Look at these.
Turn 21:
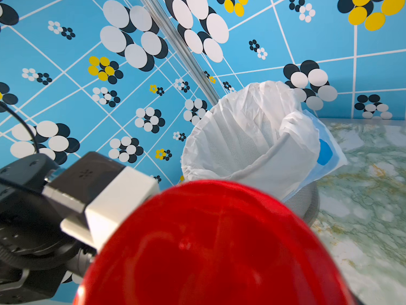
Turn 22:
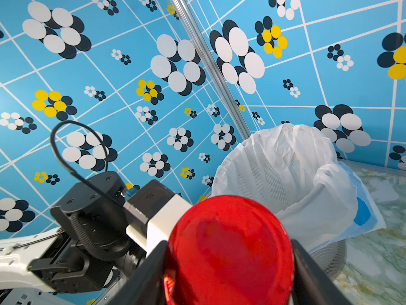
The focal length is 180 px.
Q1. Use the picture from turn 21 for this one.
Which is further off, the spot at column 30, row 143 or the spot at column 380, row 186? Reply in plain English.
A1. Looking at the spot at column 30, row 143 and the spot at column 380, row 186, the one further back is the spot at column 30, row 143.

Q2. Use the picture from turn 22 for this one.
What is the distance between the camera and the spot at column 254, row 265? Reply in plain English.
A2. The range from the camera to the spot at column 254, row 265 is 0.078 metres.

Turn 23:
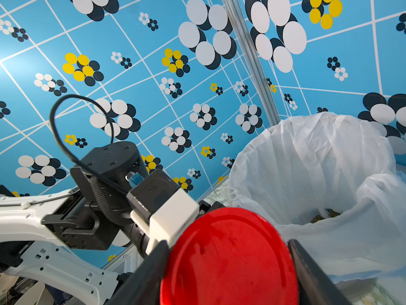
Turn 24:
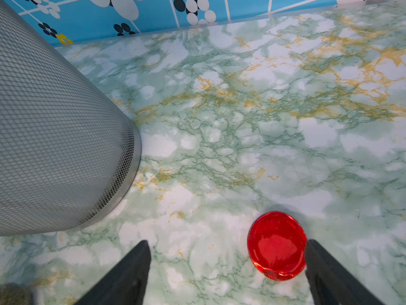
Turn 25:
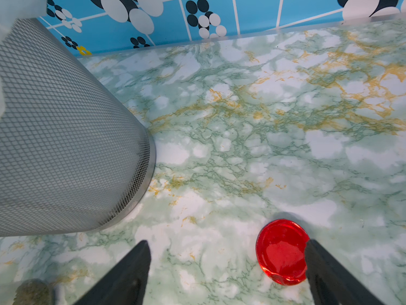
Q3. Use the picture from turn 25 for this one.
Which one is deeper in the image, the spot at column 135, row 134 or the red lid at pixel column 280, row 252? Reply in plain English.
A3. Between the spot at column 135, row 134 and the red lid at pixel column 280, row 252, the one that lies farther from the camera is the spot at column 135, row 134.

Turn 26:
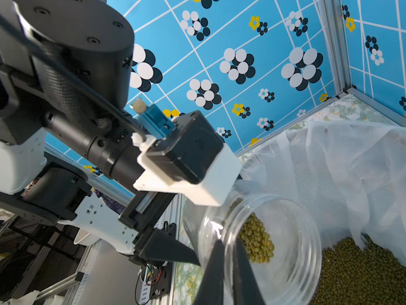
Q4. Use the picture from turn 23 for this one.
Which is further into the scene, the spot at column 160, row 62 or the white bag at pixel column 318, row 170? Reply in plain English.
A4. Comparing how far the spot at column 160, row 62 and the white bag at pixel column 318, row 170 are from the camera, the farther is the spot at column 160, row 62.

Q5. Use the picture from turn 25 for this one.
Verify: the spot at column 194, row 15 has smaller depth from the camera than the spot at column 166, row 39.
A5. yep

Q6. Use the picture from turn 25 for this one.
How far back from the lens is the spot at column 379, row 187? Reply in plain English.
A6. The distance from the camera to the spot at column 379, row 187 is 0.195 metres.

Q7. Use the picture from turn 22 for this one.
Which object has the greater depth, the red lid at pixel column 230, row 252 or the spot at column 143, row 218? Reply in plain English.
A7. Of the pair the red lid at pixel column 230, row 252 and the spot at column 143, row 218, the one farther out is the spot at column 143, row 218.

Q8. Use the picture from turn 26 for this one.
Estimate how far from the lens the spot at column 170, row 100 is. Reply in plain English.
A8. The range from the camera to the spot at column 170, row 100 is 0.616 metres.

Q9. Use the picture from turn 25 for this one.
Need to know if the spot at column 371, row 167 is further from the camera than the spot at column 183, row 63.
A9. nope

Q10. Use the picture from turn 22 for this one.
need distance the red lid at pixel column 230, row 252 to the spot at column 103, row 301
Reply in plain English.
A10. The Euclidean distance from the red lid at pixel column 230, row 252 to the spot at column 103, row 301 measures 0.858 metres.

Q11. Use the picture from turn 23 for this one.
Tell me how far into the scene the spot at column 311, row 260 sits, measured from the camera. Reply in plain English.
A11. The distance between the lens and the spot at column 311, row 260 is 0.074 metres.

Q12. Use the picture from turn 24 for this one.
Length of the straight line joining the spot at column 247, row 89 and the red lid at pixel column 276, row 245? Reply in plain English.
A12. The actual distance between the spot at column 247, row 89 and the red lid at pixel column 276, row 245 is close to 0.209 metres.

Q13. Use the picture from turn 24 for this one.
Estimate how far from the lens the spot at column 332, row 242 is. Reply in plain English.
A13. The picture puts the spot at column 332, row 242 at a depth of 0.180 metres.

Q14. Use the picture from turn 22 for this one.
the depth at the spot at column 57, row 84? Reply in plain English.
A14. The distance between the lens and the spot at column 57, row 84 is 0.596 metres.

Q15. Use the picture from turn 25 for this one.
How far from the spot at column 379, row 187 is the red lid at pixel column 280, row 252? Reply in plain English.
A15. Taking depth into account, the red lid at pixel column 280, row 252 and the spot at column 379, row 187 are 0.140 metres apart.

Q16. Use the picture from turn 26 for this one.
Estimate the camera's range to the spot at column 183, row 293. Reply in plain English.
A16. Measured from the camera, the spot at column 183, row 293 is 0.491 metres away.

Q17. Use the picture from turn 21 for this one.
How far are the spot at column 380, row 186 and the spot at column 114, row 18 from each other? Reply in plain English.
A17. Measured point to point, the spot at column 380, row 186 and the spot at column 114, row 18 are 0.876 metres apart.

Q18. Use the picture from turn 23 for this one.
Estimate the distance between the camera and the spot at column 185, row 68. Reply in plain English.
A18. The spot at column 185, row 68 lies at roughly 0.660 metres from the camera.

